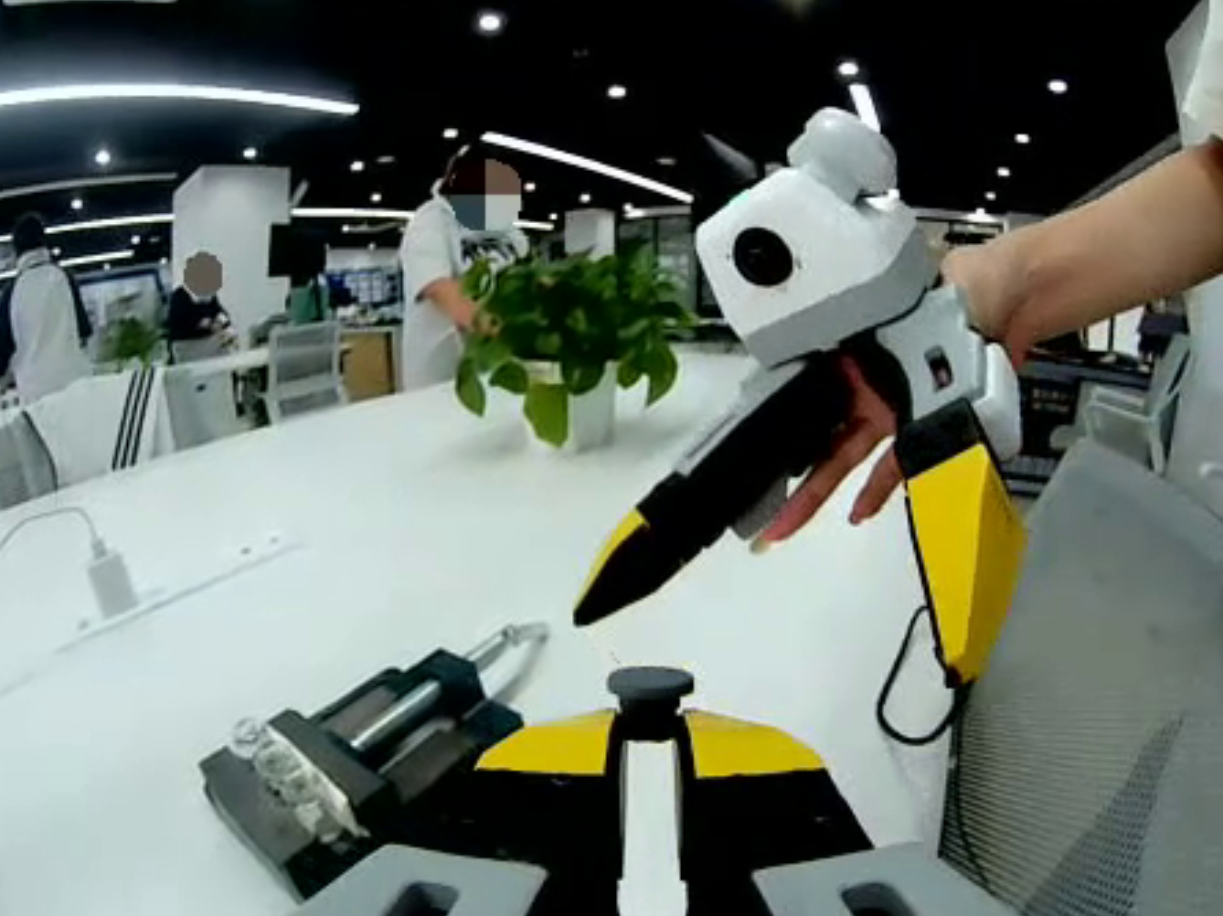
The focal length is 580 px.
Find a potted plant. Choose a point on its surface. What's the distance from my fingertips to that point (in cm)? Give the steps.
Where the fingertips would meet: at (652, 737), depth ≈ 11.6 cm
Potted plant: at (577, 327), depth ≈ 72.9 cm
Ahead = object depth − fingertip depth = 72.9 − 11.6 = 61.3 cm
Right of the fingertips ≈ -7.9 cm
Down from the fingertips ≈ -23.5 cm
Total distance = √(ahead² + right² + down²) = √(61.3² + (-7.9)² + (-23.5)²) = 66.1 cm
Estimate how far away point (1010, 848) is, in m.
0.176
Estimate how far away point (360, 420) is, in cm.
105.3
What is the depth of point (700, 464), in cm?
19.4
